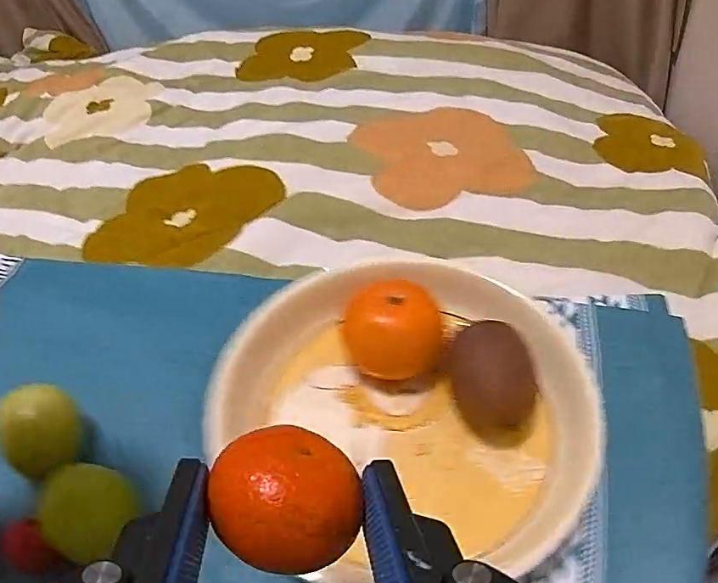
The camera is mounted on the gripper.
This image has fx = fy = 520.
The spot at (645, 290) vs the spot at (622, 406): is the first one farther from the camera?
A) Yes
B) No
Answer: A
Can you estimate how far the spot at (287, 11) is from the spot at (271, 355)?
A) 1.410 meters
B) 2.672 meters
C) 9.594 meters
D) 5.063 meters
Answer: A
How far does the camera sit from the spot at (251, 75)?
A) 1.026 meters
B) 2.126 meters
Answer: A
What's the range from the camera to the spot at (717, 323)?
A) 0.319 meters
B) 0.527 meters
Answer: B
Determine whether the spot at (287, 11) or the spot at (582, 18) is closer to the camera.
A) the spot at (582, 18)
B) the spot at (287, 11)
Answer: A
